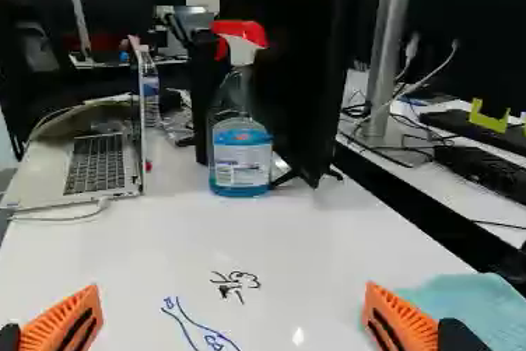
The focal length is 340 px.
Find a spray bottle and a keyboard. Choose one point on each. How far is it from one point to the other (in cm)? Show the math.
Spray bottle: pixel (239, 147), depth ≈ 53.6 cm
Keyboard: pixel (97, 164), depth ≈ 66.2 cm
Offset across the image ≈ 27.9 cm
Depth offset = 66.2 - 53.6 = 12.6 cm
Total distance = √(offset across the image² + depth offset²) = √(27.9² + 12.6²) = 30.6 cm
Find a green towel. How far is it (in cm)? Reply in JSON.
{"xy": [522, 336], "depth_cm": 30.9}
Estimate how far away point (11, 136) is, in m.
1.530
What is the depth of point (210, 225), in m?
0.517
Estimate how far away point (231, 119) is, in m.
0.523
